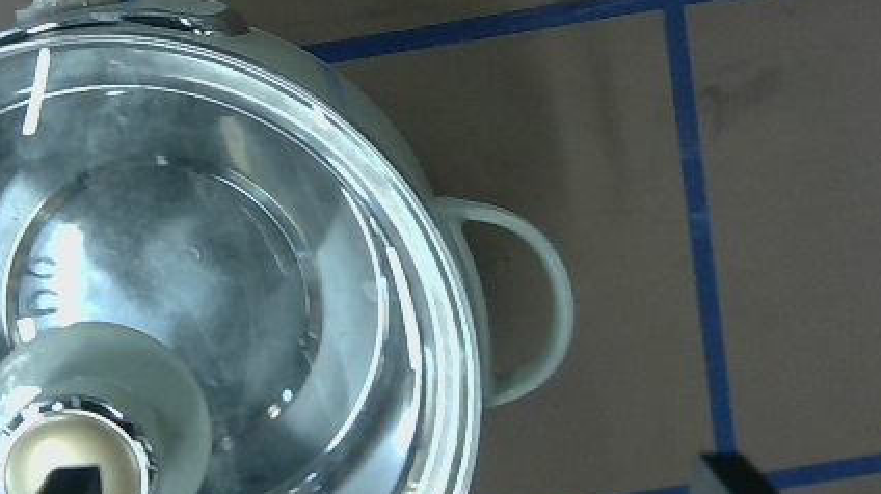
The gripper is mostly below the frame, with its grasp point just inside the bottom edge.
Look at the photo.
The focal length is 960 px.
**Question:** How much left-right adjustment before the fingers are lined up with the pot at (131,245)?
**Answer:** 3.4 inches to the left

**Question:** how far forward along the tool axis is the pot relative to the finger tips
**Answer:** roughly 8.4 inches

